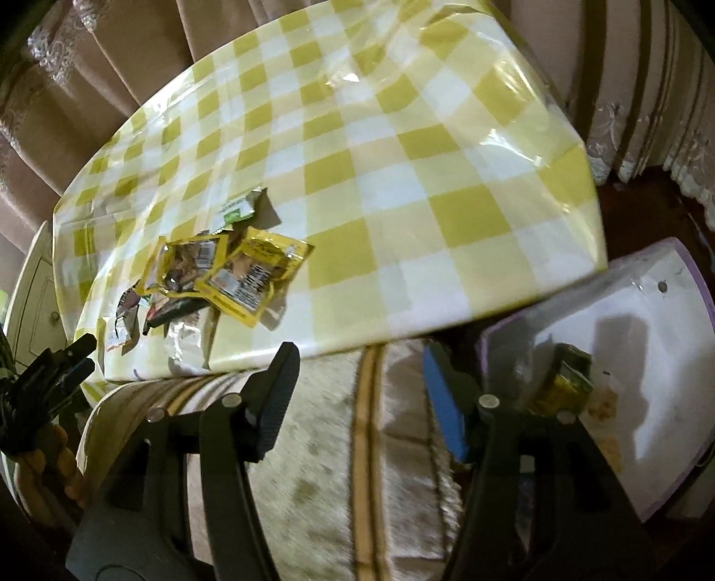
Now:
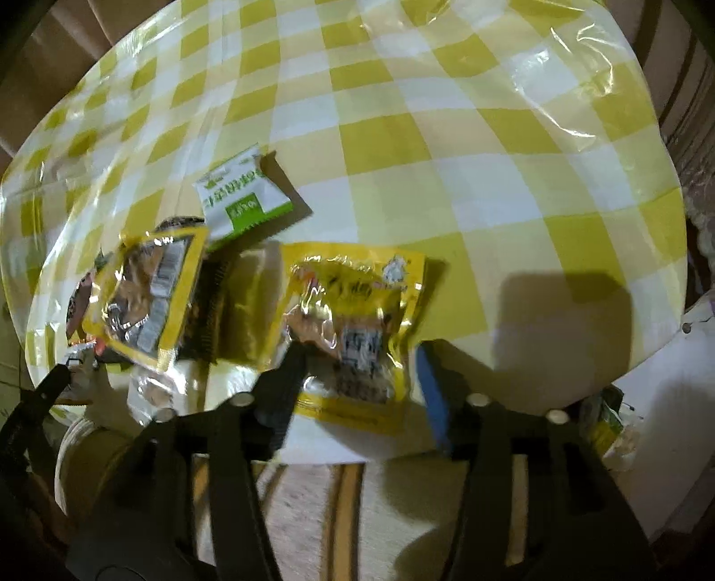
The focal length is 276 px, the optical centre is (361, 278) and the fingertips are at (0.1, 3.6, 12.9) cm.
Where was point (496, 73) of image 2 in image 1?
[417, 102]
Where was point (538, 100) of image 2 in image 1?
[447, 114]
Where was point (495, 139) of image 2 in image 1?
[403, 153]
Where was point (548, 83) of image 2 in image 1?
[451, 98]
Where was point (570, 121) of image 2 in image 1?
[470, 123]
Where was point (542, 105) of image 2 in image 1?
[450, 117]
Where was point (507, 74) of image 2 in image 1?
[424, 100]
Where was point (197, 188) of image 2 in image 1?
[220, 215]
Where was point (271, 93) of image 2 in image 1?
[265, 146]
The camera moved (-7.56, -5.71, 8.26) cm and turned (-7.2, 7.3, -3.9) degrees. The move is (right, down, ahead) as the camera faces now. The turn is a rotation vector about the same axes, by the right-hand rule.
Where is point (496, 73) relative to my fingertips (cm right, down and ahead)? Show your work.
Same point in image 1: (417, 102)
Lens distortion: too large to triangulate
Depth by eye ≈ 18.0 cm
Right of the camera ≈ 12.5 cm
Down from the camera ≈ -19.0 cm
Offset = (right, down, depth) − fingertips = (12.5, -19.0, 18.0) − (0.1, 3.6, 12.9) = (12.4, -22.6, 5.1) cm
Between the fingers? no
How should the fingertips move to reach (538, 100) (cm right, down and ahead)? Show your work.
Same point in image 1: (447, 114)
Lens distortion: too large to triangulate
Depth by eye ≈ 16.3 cm
Right of the camera ≈ 15.3 cm
Down from the camera ≈ -15.3 cm
Offset = (right, down, depth) − fingertips = (15.3, -15.3, 16.3) − (0.1, 3.6, 12.9) = (15.2, -18.9, 3.4) cm
Between the fingers? no
